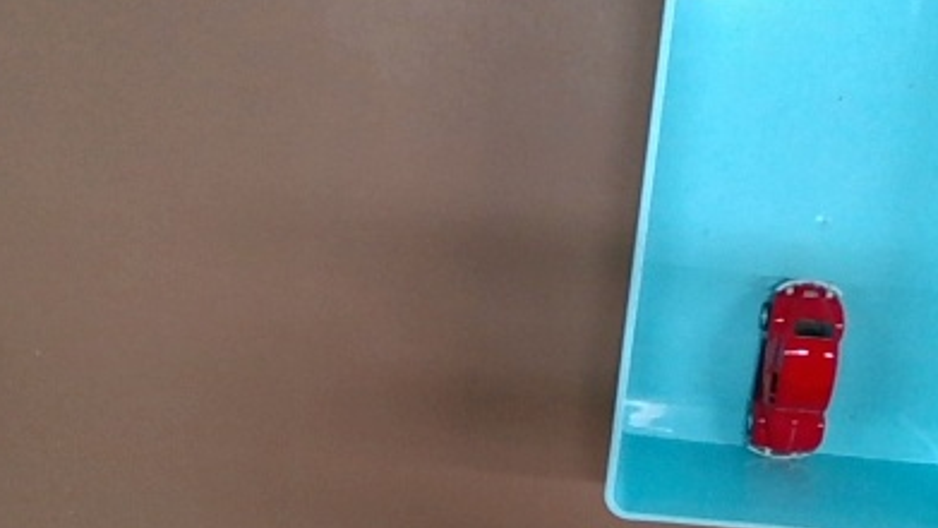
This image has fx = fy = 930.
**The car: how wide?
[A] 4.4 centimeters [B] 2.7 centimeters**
A

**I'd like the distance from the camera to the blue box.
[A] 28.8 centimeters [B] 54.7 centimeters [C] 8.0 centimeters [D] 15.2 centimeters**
B

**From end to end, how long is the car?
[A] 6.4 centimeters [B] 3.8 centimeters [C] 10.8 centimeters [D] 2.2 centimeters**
C

